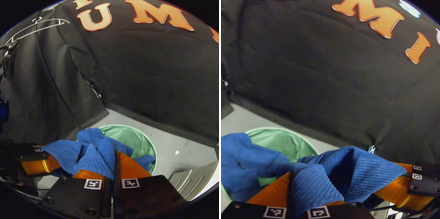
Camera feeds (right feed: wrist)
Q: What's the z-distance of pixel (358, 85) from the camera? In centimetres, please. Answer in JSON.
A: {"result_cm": 78.8}
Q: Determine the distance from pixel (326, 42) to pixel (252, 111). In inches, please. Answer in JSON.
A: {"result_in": 32.8}
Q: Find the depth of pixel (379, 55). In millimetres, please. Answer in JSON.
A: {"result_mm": 629}
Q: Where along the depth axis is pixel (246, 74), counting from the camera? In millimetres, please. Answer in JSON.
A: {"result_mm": 657}
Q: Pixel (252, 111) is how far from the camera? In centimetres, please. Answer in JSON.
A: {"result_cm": 88.0}
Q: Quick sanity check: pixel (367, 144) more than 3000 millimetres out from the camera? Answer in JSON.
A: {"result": false}
